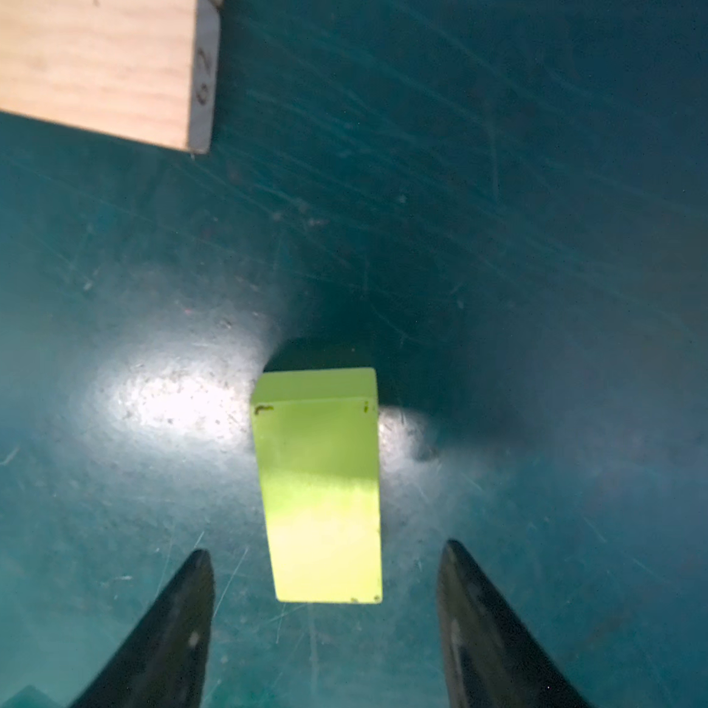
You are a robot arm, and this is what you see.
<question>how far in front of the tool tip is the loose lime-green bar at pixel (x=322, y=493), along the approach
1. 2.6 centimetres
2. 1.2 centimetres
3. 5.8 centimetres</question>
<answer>2</answer>
